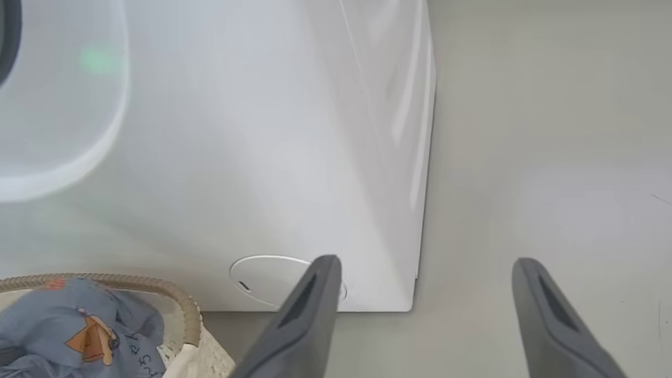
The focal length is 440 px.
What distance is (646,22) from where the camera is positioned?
2.130 feet

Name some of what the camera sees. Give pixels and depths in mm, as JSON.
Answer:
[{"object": "round white cap", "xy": [271, 279], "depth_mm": 393}]

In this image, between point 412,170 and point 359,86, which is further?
point 412,170

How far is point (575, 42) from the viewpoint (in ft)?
2.19

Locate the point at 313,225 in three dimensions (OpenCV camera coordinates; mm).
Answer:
(-15, 27, 321)

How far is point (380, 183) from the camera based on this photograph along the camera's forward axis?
11.96 inches

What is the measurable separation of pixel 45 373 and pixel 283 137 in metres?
0.23

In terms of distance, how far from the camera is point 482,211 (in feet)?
1.59

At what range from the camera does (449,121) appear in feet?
2.01

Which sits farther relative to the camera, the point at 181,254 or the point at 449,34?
the point at 449,34

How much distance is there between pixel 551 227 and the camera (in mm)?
441

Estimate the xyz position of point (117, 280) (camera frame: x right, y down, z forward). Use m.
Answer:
(-0.181, 0.077, 0.394)

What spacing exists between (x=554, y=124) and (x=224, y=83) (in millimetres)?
473

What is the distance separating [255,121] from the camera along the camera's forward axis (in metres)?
0.26

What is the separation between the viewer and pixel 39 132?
333 millimetres

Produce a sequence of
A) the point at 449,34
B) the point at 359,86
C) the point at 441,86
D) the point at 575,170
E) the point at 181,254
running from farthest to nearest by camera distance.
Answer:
the point at 449,34, the point at 441,86, the point at 575,170, the point at 181,254, the point at 359,86

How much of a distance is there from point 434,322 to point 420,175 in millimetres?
166

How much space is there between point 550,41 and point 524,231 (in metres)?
0.41
